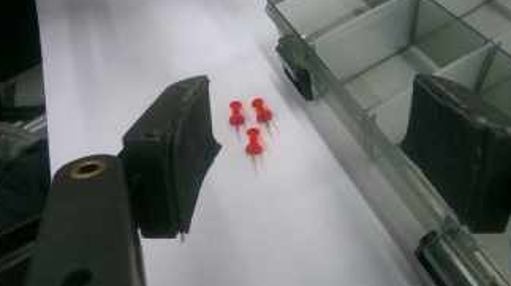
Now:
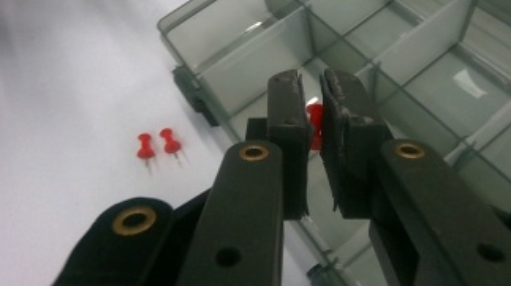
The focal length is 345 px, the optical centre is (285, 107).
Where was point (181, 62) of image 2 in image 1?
[288, 32]
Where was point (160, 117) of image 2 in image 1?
[251, 88]
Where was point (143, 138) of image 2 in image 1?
[234, 105]
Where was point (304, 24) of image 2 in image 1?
[412, 7]
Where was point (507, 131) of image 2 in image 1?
out of view
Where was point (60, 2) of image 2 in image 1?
out of view
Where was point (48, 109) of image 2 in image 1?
[142, 74]
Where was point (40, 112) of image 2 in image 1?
[134, 76]
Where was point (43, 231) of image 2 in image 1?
hidden
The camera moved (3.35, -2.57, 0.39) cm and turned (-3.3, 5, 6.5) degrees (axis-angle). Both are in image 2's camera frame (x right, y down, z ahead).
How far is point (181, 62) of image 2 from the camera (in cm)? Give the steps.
In image 1: (288, 32)
Lens distortion: small
Without the rotation = (288, 32) rotated by (3.3, -5, -6.5) degrees = (248, 12)
Parallax in x = 248 − 181 = 67 px
Pixels from centre = 248 − 285 = -37 px
Depth = (focal length × move right − pixels from centre × move ahead) ÷ parallax = (345 × 3.35 − (-37) × 0.39) ÷ 67 = (1155.75 − (-14.43)) ÷ 67 = 1170.18 ÷ 67 = 17.5 cm
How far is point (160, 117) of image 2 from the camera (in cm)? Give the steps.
In image 1: (251, 88)
Lens distortion: small
Without the rotation = (251, 88) rotated by (3.3, -5, -6.5) degrees = (217, 73)
Parallax in x = 217 − 160 = 57 px
Pixels from centre = 217 − 285 = -68 px
Depth = (focal length × move right − pixels from centre × move ahead) ÷ parallax = (345 × 3.35 − (-68) × 0.39) ÷ 57 = (1155.75 − (-26.52)) ÷ 57 = 1182.27 ÷ 57 = 20.7 cm
